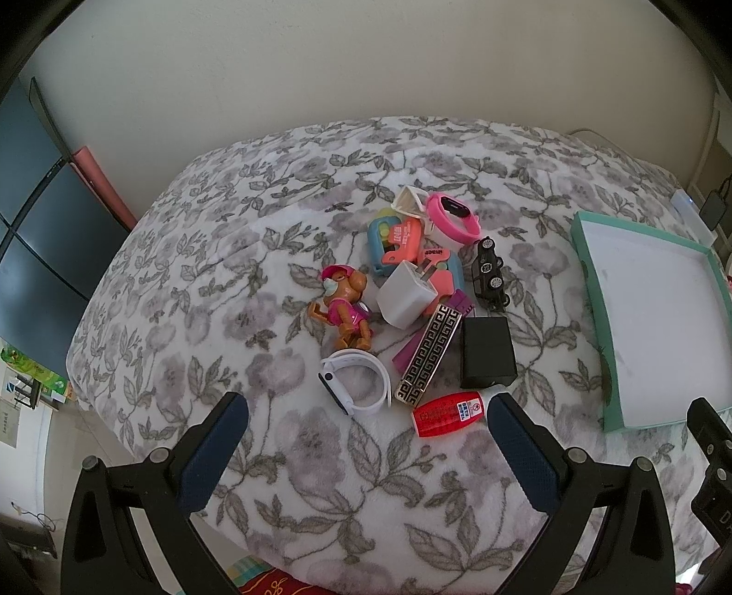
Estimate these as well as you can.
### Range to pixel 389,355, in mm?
That's 233 millimetres.

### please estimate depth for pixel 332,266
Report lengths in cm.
Approximately 25.4 centimetres.

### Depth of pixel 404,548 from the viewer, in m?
The depth is 0.144 metres.

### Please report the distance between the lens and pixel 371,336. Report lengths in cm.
Maybe 24.5 centimetres.

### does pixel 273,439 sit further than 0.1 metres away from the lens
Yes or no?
yes

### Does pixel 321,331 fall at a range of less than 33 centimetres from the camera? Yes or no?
yes

